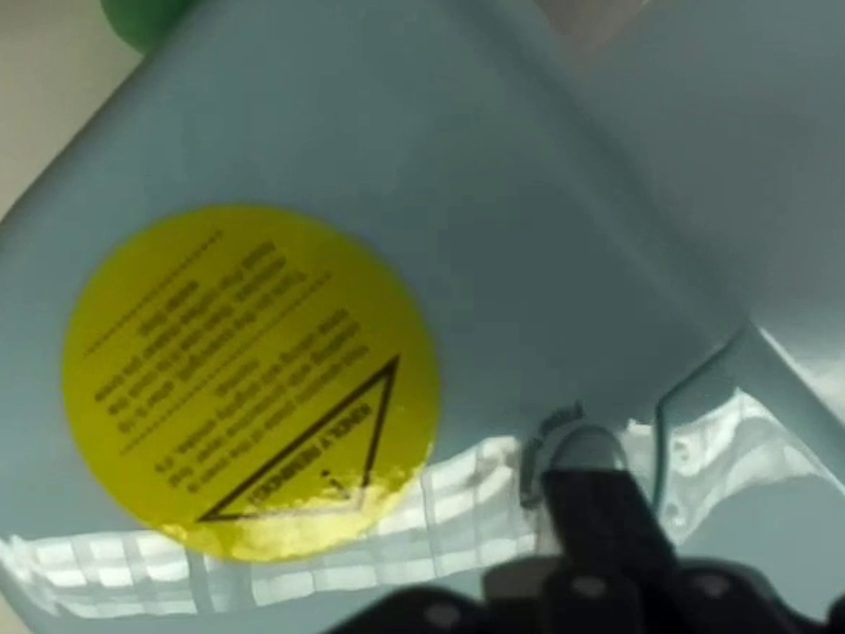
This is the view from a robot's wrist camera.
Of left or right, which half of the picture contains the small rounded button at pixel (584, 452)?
right
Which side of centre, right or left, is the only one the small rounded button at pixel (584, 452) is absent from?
left
